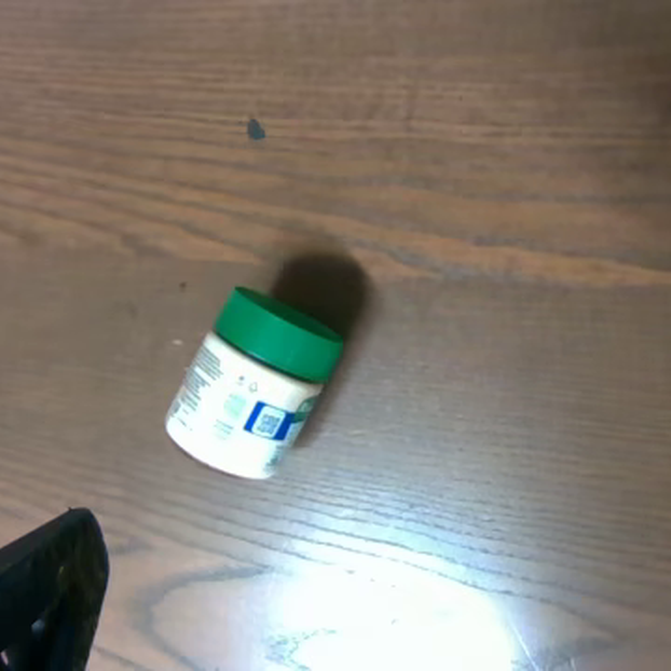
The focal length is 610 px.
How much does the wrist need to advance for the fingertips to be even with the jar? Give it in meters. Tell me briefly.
Estimated 0.191 m.
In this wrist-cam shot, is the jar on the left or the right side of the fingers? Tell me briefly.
left
